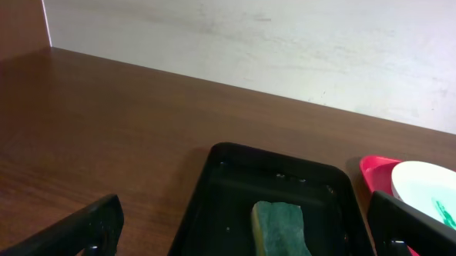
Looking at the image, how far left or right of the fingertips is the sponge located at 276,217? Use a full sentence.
The side-to-side move that centers the gripper on the sponge located at 276,217 is 3.2 centimeters right.
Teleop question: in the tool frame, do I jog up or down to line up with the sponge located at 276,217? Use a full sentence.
To aim directly at the sponge located at 276,217, the end effector must shift, in its own frame, down.
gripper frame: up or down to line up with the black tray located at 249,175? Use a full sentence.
In the gripper frame, the vertical direction toward the black tray located at 249,175 is down.
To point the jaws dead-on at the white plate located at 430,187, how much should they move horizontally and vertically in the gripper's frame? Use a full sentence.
To line the gripper up with the white plate located at 430,187 in its own frame, it should move 29.9 centimeters right and 20.7 centimeters down.
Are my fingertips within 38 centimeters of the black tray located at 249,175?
yes
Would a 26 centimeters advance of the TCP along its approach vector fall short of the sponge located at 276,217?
no
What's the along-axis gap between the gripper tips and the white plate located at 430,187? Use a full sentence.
Counting only the direction the gripper points, the white plate located at 430,187 is ahead of the jaw tips by 24.4 centimeters.
